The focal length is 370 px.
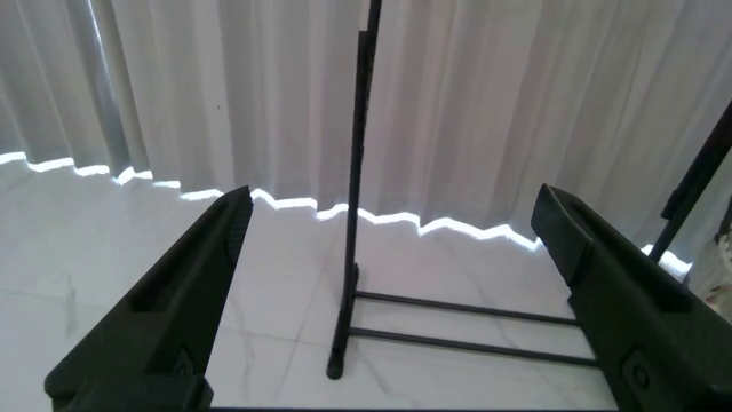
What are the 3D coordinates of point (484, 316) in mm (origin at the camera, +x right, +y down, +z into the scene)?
(360, 322, 1108)

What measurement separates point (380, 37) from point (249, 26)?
41.8 centimetres

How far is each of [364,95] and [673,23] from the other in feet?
3.268

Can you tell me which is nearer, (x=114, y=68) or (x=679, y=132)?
(x=679, y=132)

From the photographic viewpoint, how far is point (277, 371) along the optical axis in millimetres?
901

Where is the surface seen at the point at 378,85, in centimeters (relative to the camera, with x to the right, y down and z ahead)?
(4.7, -41.1, 123.4)

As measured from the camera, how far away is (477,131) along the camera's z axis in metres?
1.285

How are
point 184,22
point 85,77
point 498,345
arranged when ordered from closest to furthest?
point 498,345 < point 184,22 < point 85,77

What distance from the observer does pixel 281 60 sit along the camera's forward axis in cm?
120.6

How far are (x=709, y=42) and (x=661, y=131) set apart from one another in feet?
0.880

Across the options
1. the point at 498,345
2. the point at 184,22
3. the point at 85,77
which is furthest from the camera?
the point at 85,77

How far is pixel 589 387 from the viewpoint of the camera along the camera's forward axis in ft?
3.054

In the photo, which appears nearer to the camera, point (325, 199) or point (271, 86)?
point (271, 86)

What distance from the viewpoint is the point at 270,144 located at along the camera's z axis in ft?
4.470

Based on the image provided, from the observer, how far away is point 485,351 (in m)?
0.997

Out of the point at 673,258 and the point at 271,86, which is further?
the point at 673,258

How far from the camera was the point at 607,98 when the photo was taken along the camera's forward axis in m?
1.180

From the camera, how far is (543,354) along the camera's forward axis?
1.005 m

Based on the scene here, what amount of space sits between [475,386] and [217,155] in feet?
3.727

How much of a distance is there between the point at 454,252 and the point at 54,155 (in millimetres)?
1693

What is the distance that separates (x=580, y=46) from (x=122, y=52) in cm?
154.2

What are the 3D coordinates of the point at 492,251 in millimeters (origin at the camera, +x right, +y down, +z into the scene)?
(472, 156, 1364)

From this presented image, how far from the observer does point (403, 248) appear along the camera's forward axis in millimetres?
1330
